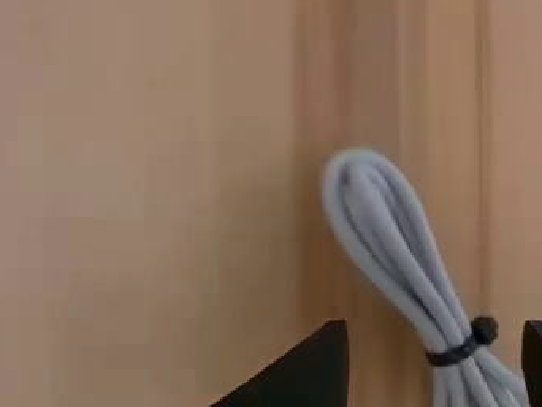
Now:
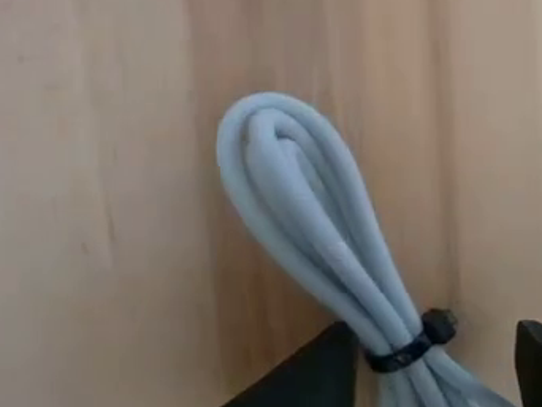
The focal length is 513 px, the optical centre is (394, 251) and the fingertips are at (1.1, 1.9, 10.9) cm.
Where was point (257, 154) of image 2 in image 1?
[353, 193]
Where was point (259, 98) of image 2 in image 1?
[353, 155]
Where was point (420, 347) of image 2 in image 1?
[471, 346]
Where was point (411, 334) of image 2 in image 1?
[463, 336]
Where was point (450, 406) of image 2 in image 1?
[494, 395]
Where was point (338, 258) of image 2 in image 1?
[415, 276]
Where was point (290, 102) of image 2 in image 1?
[382, 156]
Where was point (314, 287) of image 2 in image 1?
[395, 298]
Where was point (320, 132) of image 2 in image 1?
[397, 181]
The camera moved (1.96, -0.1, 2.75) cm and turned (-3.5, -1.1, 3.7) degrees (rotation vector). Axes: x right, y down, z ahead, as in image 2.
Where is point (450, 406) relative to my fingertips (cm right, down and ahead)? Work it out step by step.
Match in image 1: (494, 395)
Lens distortion: small
Corrected for the turn = (494, 395) rotated by (3.5, 1.1, -3.7) degrees = (511, 355)
Shift in x = 511 - 450 = 61 px
Pixels from centre = 511 - 394 = 117 px
Depth = (focal length * move right - pixels from centre * move ahead) / shift = (513 * 1.96 - 117 * 2.75) / 61 = (1005.48 - 321.75) / 61 = 683.73 / 61 = 11.2 cm
Right of the camera = (x - centre x) * depth / focal length = (450 - 394) * 11.2 / 513 = 1.2 cm
Down from the camera = (y - centre y) * depth / focal length = (406 - 251) * 11.2 / 513 = 3.4 cm
Offset = (right, down, depth) - fingertips = (1.2, 3.4, 11.2) - (1.1, 1.9, 10.9) = (0.1, 1.5, 0.3) cm
Would the fingertips close on that exact spot? maybe
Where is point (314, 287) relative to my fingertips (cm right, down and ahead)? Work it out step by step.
Match in image 1: (395, 298)
Lens distortion: small
Corrected for the turn = (395, 298) rotated by (3.5, 1.1, -3.7) degrees = (407, 266)
Shift in x = 407 - 314 = 93 px
Pixels from centre = 407 - 394 = 13 px
Depth = (focal length * move right - pixels from centre * move ahead) / shift = (513 * 1.96 - 13 * 2.75) / 93 = (1005.48 - 35.75) / 93 = 969.73 / 93 = 10.4 cm
Right of the camera = (x - centre x) * depth / focal length = (314 - 394) * 10.4 / 513 = -1.6 cm
Down from the camera = (y - centre y) * depth / focal length = (287 - 251) * 10.4 / 513 = 0.7 cm
Offset = (right, down, depth) - fingertips = (-1.6, 0.7, 10.4) - (1.1, 1.9, 10.9) = (-2.7, -1.2, -0.5) cm
Would the fingertips close on that exact spot? maybe
